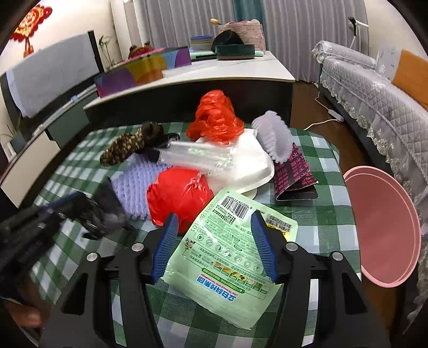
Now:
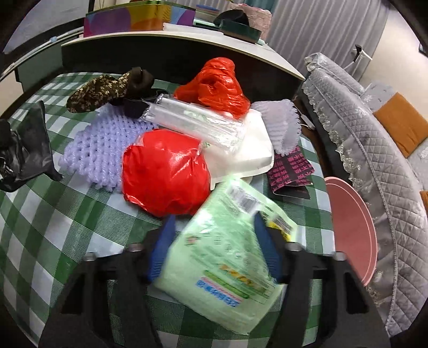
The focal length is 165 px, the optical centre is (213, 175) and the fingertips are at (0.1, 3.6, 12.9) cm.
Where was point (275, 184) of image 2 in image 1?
[277, 191]
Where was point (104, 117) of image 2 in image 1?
[133, 165]
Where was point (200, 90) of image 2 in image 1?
[200, 127]
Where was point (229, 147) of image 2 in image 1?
[224, 170]
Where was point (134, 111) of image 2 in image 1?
[154, 156]
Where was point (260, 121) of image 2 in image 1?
[253, 138]
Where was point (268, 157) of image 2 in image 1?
[264, 169]
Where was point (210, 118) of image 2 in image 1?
[208, 149]
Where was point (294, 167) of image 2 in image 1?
[294, 171]
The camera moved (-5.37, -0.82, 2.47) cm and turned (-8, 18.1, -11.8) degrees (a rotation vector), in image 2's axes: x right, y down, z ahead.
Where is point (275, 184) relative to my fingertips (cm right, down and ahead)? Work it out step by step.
Match in image 1: (277, 191)
Lens distortion: small
Without the rotation = (277, 191) rotated by (8, -18.1, 11.8) degrees = (220, 174)
Disparity in x = 220 - 275 = -55 px
Pixels from centre = 220 - 213 = 7 px
Depth = (focal length × move right - pixels from centre × move ahead) / disparity = (165 × (-5.37) - 7 × 2.47) / (-55) = (-886.05 - 17.29) / (-55) = -903.34 / (-55) = 16.4 cm
Right of the camera ≈ 6.5 cm
Down from the camera ≈ 0.9 cm
From the fingertips = (right, down, depth) - fingertips = (6.5, 0.9, 16.4) - (0.1, 3.6, 12.9) = (6.4, -2.7, 3.5) cm
Between the fingers? no
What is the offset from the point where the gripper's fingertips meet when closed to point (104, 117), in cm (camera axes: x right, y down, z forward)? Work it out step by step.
Match in image 1: (133, 165)
Lens distortion: too large to triangulate
Estimated depth ≈ 15.9 cm
Right of the camera ≈ -13.4 cm
Down from the camera ≈ -7.1 cm
From the fingertips = (right, down, depth) - fingertips = (-13.4, -7.1, 15.9) - (0.1, 3.6, 12.9) = (-13.5, -10.7, 3.0) cm
Between the fingers? no
